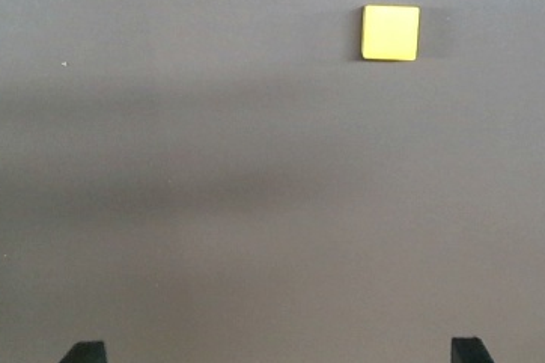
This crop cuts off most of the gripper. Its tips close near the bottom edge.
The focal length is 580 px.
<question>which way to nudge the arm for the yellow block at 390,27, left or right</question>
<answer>right</answer>
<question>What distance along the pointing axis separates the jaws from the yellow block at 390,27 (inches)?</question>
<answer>15.9</answer>
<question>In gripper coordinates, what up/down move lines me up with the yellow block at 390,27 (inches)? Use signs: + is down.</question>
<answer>-4.6</answer>
